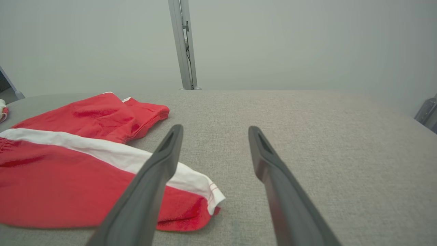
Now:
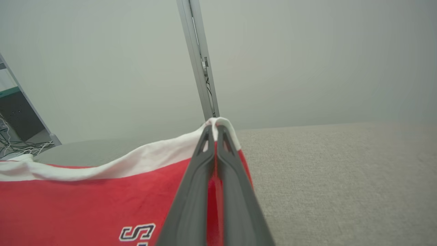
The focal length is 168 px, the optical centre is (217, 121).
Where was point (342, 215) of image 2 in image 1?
[279, 138]
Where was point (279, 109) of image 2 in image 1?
[251, 81]
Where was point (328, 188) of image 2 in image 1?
[273, 123]
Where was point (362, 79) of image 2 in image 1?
[323, 60]
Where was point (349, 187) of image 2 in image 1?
[288, 123]
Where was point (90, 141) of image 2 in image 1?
[66, 94]
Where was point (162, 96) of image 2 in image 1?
[141, 60]
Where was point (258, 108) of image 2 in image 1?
[233, 79]
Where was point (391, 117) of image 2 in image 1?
[343, 95]
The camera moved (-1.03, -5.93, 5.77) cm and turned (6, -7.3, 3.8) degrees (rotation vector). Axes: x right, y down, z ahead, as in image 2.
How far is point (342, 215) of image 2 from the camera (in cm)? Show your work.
In image 1: (279, 138)
Lens distortion: too large to triangulate
Depth ≈ 17.5 cm
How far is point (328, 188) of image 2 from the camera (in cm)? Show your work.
In image 1: (273, 123)
Lens distortion: small
Without the rotation = (273, 123) rotated by (-6, 7.3, -3.8) degrees = (299, 137)
Disparity in y = 137 - 188 = -51 px
Pixels from centre = 137 - 121 = 16 px
Depth = (focal length × move down - pixels from centre × move ahead) / disparity = (168 × (-5.93) - 16 × 5.77) / (-51) = (-996.24 - 92.32) / (-51) = -1088.56 / (-51) = 21.3 cm
